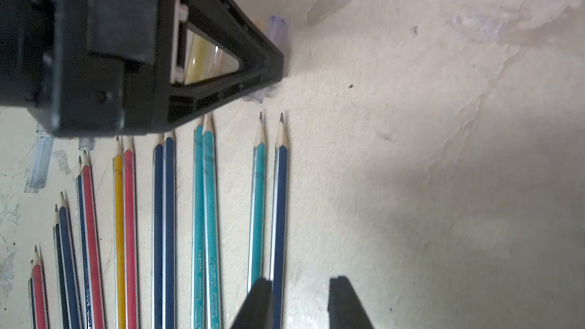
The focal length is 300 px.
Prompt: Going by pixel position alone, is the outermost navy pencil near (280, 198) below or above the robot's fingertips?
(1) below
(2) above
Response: (2)

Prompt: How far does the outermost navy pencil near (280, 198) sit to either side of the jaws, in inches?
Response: Left 0.5 in.

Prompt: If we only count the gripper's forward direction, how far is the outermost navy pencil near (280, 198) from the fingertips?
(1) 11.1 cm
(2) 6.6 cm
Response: (2)

